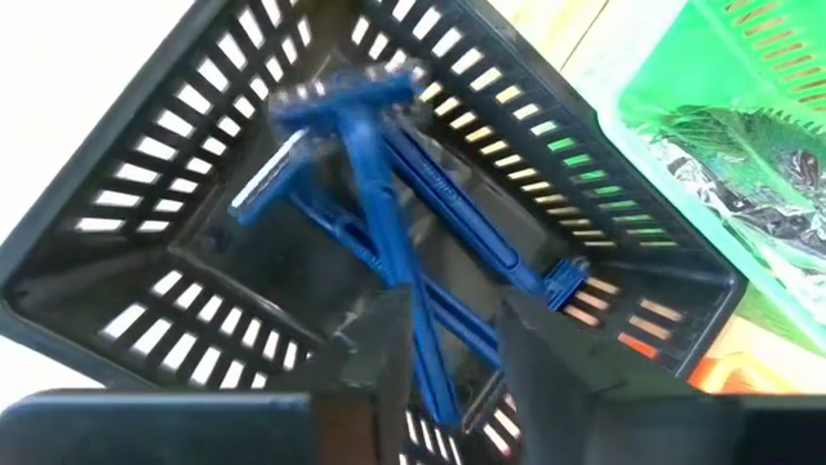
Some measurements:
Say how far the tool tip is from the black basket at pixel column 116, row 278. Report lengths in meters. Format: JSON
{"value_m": 0.084}

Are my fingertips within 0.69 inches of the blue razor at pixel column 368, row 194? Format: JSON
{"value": false}

